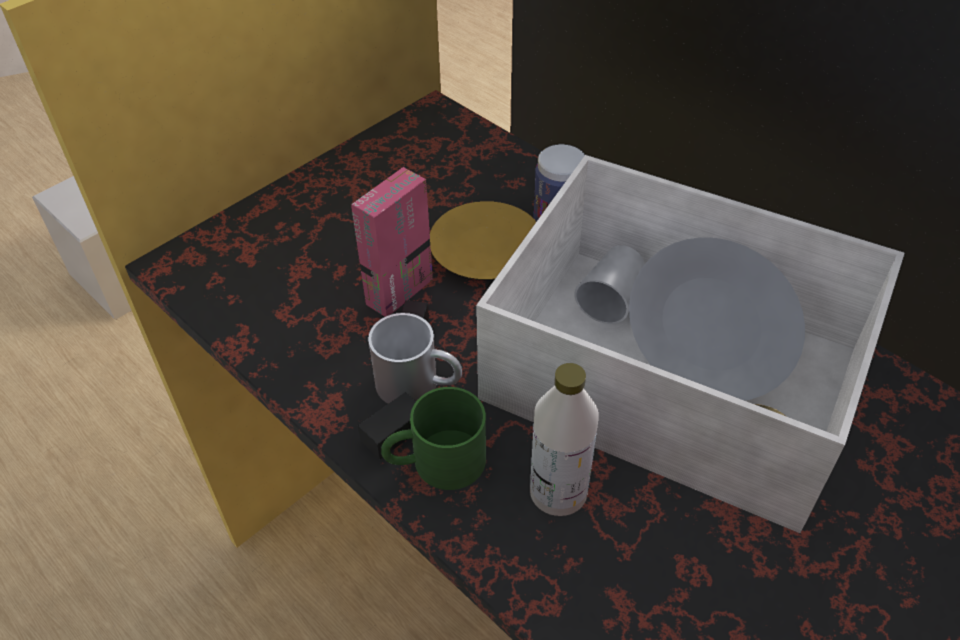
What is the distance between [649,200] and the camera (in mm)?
1166

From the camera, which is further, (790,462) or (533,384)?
(533,384)

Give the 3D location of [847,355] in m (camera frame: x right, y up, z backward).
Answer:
(0.470, -0.045, -1.162)

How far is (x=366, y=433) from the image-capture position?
1.05 metres

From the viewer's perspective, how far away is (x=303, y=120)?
1.39m

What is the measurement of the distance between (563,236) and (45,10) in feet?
2.18

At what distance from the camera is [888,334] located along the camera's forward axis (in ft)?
4.69

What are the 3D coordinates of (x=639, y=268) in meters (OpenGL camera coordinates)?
(0.211, 0.068, -1.199)

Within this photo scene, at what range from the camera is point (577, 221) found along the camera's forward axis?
122.6cm

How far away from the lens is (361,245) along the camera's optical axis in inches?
45.08

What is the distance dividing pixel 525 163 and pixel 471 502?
61.8cm

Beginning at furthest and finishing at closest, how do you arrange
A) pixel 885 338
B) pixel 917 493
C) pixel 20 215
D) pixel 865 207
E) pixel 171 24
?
1. pixel 20 215
2. pixel 885 338
3. pixel 865 207
4. pixel 171 24
5. pixel 917 493

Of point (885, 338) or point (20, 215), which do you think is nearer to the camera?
point (885, 338)

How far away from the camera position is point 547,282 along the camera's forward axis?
1.20 meters

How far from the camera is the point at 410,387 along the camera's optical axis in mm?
1090

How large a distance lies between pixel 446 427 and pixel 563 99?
822 millimetres

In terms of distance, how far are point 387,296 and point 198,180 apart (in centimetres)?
34.9
